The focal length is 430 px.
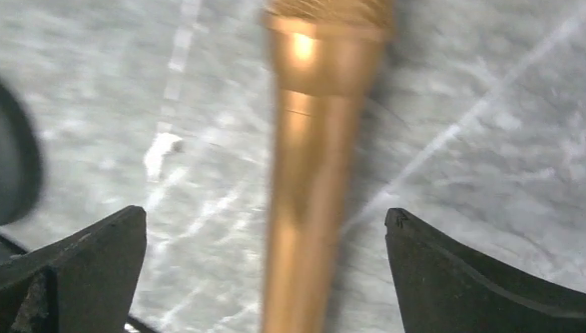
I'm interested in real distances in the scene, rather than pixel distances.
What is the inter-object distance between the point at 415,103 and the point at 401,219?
0.074 m

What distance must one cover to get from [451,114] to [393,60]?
0.033 metres

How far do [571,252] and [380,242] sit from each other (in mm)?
79

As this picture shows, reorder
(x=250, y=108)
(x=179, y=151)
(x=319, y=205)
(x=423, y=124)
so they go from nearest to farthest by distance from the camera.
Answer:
(x=319, y=205), (x=423, y=124), (x=250, y=108), (x=179, y=151)

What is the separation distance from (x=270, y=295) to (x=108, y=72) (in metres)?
0.149

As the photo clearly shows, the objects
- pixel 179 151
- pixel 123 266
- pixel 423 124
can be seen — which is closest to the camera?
pixel 123 266

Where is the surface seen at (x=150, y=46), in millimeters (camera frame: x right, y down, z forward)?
(-74, -62, 222)

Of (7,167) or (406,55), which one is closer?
(406,55)

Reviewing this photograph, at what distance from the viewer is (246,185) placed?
226 mm

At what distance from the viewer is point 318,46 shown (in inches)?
5.54

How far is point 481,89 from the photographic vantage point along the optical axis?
0.176 meters

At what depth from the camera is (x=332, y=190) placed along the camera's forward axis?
0.165 meters

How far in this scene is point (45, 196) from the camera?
280 mm

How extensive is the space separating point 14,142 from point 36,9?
0.081 m

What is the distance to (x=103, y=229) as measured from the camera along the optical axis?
4.52 inches

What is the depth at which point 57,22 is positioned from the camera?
23.7 centimetres

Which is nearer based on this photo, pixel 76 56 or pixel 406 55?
pixel 406 55

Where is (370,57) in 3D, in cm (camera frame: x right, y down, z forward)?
(2.6, -3.7, 14.7)

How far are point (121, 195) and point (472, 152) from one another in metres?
0.195

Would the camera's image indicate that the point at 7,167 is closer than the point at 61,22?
No

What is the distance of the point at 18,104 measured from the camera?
0.854 feet

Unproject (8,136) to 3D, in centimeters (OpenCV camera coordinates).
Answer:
(-17.4, -1.8, 25.8)

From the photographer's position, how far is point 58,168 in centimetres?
26.9
